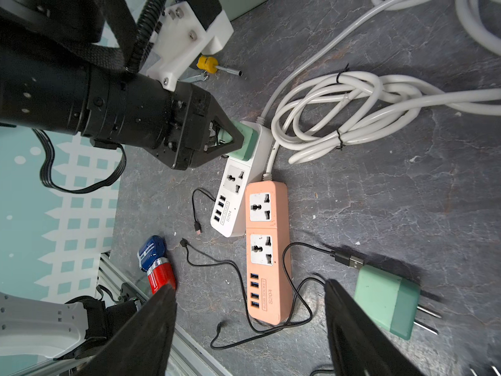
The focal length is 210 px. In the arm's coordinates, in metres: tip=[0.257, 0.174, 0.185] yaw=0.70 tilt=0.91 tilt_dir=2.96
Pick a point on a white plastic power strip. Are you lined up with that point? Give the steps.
White plastic power strip: pixel (233, 195)
Going straight down, the gripper lands at: (248, 302)
Gap right in the picture: about -0.144 m
Gap up in the picture: about 0.073 m
Picture right, in the arm's axes = (cos(yaw), sin(yaw)) = (cos(0.70), sin(0.70)) = (0.765, 0.644)
Picture up, in the arm's axes = (-sin(yaw), cos(yaw)) = (-0.644, 0.765)
Move = gap right * picture right + gap up * picture up = -0.144 * (0.765, 0.644) + 0.073 * (-0.644, 0.765) = (-0.157, -0.037) m
Target = tip + move = (0.257, 0.174) + (-0.157, -0.037) = (0.100, 0.137) m
Length of the move = sqrt((-0.157)^2 + (-0.037)^2) = 0.161 m
Lined up (within 0.02 m)? 0.161 >= 0.02, so no
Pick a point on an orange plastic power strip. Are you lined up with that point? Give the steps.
Orange plastic power strip: pixel (267, 248)
Going straight down, the gripper lands at: (248, 302)
Gap right in the picture: about -0.088 m (as if seen from straight overhead; perspective puts the point's pixel right of the landing spot)
Gap up in the picture: about 0.007 m
Picture right, in the arm's axes = (cos(yaw), sin(yaw)) = (cos(0.70), sin(0.70)) = (0.765, 0.644)
Picture up, in the arm's axes = (-sin(yaw), cos(yaw)) = (-0.644, 0.765)
Move = gap right * picture right + gap up * picture up = -0.088 * (0.765, 0.644) + 0.007 * (-0.644, 0.765) = (-0.072, -0.051) m
Target = tip + move = (0.257, 0.174) + (-0.072, -0.051) = (0.185, 0.123) m
Length of the move = sqrt((-0.072)^2 + (-0.051)^2) = 0.088 m
Lined up (within 0.02 m)? 0.088 >= 0.02, so no
